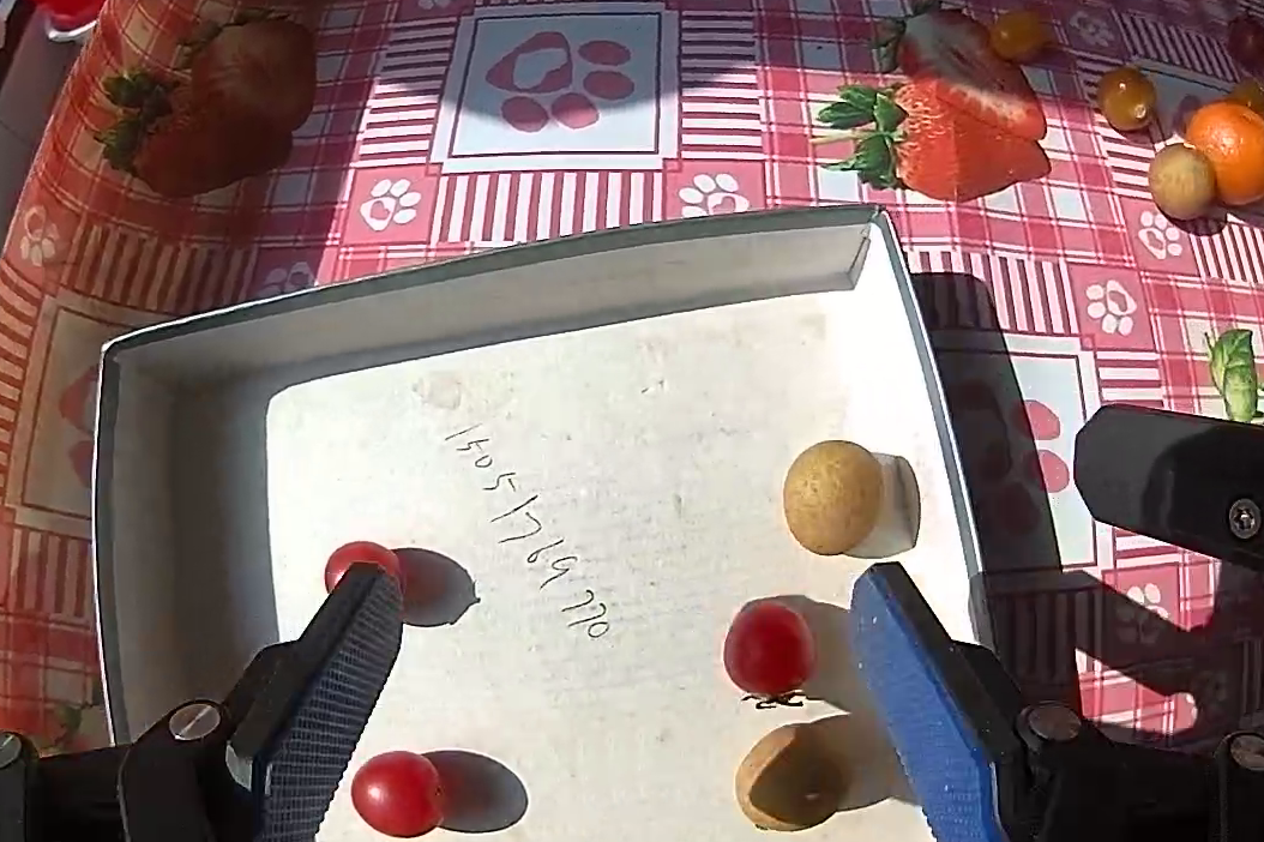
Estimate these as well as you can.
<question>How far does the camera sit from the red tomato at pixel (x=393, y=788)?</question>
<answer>14.7 cm</answer>
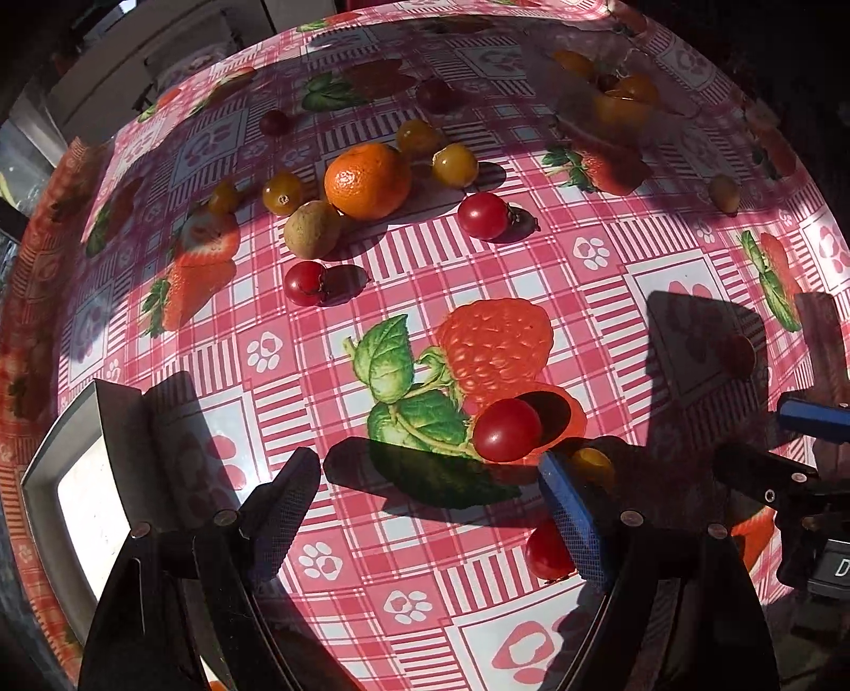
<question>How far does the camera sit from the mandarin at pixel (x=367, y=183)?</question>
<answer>11.7 cm</answer>
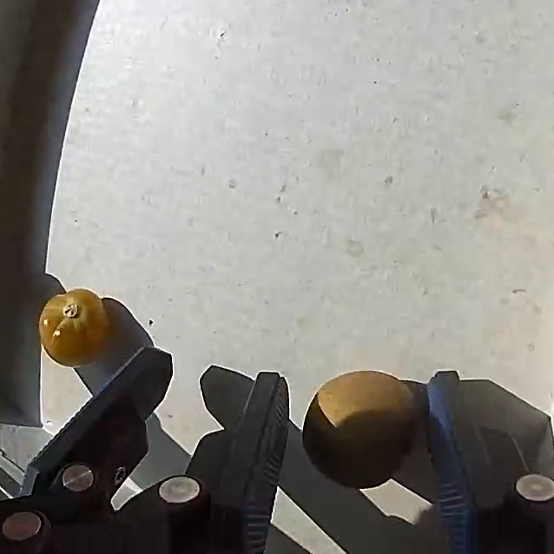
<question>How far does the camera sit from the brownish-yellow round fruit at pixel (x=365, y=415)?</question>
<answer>11.3 cm</answer>
